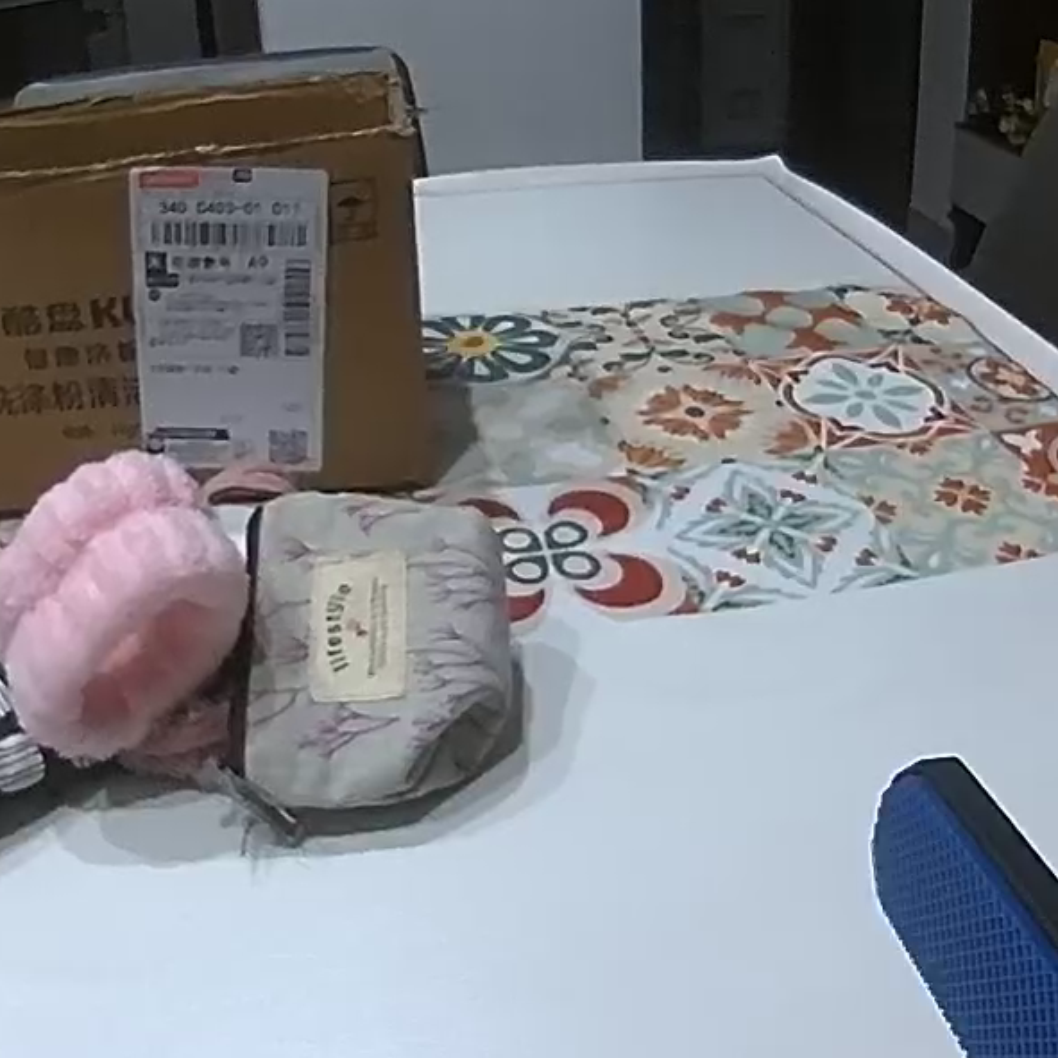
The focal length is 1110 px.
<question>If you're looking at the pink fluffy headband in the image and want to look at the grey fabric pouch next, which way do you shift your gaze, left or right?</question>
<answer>right</answer>
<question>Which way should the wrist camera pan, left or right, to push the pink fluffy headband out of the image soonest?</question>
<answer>right</answer>
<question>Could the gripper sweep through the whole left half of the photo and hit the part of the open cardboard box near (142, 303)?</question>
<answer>yes</answer>
